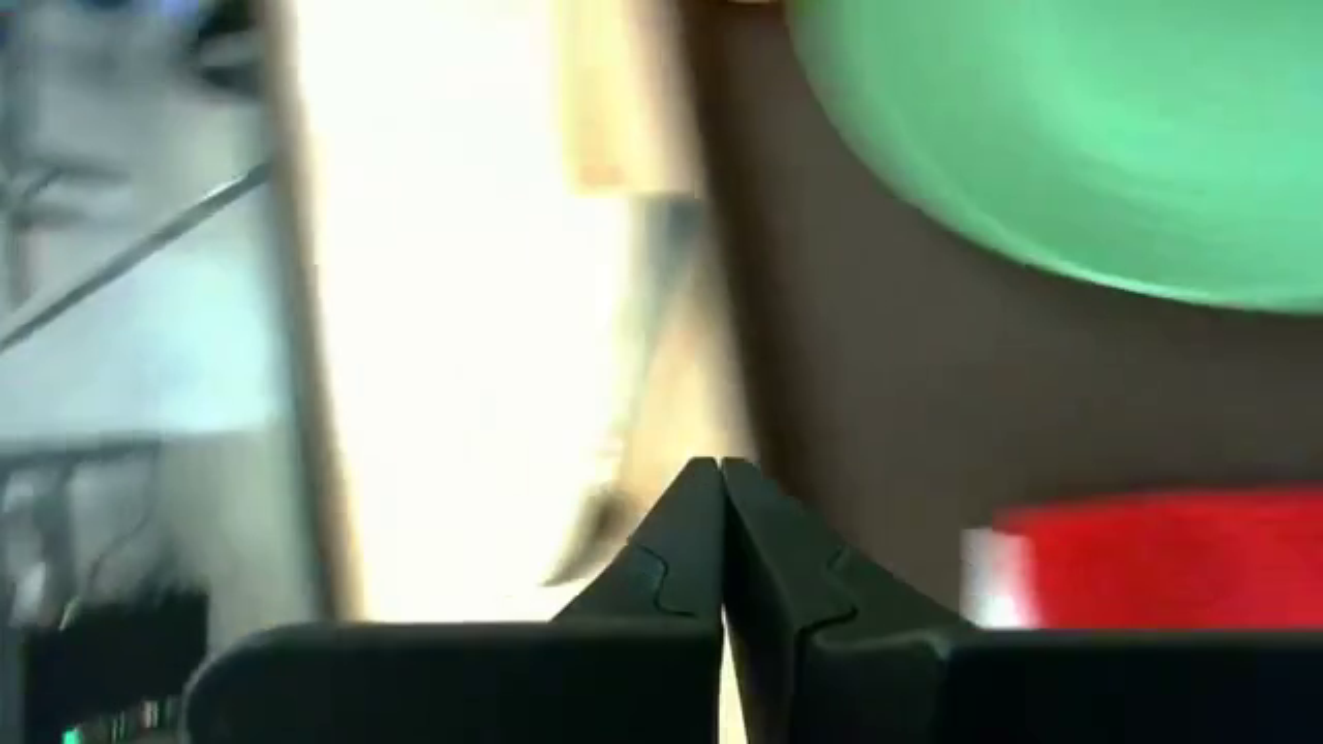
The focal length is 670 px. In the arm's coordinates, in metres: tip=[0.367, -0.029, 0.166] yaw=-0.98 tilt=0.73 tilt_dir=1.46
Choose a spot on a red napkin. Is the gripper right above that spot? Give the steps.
Red napkin: at (1191, 559)
Spot straight below the gripper: (949, 464)
Gap right in the image: about 0.069 m
Gap up in the image: about -0.026 m
Image right, in the arm's axes = (cos(yaw), sin(yaw)) = (cos(-0.98), sin(-0.98)) = (0.557, -0.830)
Image up, in the arm's axes = (-sin(yaw), cos(yaw)) = (0.830, 0.557)
Move = gap right * image right + gap up * image up = 0.069 * (0.557, -0.830) + (-0.026) * (0.830, 0.557) = (0.017, -0.072) m
Target = tip + move = (0.367, -0.029) + (0.017, -0.072) = (0.384, -0.101) m
Distance to move = sqrt(0.017^2 + (-0.072)^2) = 0.074 m
Lined up (within 0.02 m)? 0.074 >= 0.02, so no
